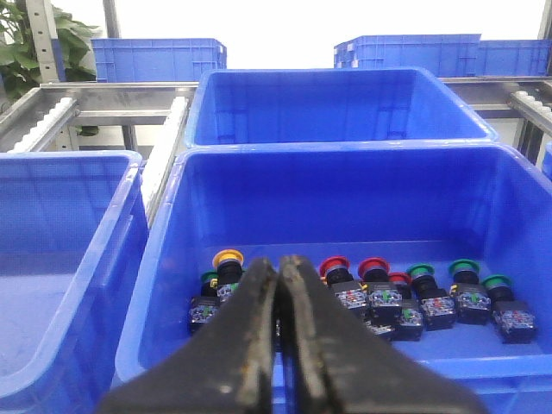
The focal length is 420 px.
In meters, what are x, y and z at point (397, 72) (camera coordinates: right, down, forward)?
(0.230, -0.219, 0.811)

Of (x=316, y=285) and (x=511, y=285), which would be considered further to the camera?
(x=511, y=285)

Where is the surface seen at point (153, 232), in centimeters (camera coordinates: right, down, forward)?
(-11.6, 4.2, 40.0)

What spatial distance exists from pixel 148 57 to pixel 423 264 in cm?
127.1

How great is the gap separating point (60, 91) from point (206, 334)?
1.263m

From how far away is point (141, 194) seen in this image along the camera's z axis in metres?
0.513

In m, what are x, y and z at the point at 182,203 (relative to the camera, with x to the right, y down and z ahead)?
(-0.108, 0.018, 0.483)

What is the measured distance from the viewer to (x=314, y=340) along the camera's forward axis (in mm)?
73

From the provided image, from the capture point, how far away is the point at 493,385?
0.960 ft

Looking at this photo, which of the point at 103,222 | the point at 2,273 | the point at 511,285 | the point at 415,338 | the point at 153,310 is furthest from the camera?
the point at 2,273

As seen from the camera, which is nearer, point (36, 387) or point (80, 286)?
point (36, 387)

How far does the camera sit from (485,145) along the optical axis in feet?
1.796

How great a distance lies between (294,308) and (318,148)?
1.521 ft

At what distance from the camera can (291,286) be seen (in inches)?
3.79

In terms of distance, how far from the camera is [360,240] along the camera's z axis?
0.624 m

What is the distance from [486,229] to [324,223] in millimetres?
220

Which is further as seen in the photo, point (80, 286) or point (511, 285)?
point (511, 285)

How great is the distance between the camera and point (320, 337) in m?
0.073

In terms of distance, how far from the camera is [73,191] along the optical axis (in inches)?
21.88

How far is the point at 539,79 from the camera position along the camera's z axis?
120.1cm

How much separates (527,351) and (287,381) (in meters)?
0.493

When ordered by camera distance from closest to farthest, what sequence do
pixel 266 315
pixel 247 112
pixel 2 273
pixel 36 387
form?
pixel 266 315 → pixel 36 387 → pixel 2 273 → pixel 247 112

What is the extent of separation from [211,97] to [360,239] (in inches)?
15.09
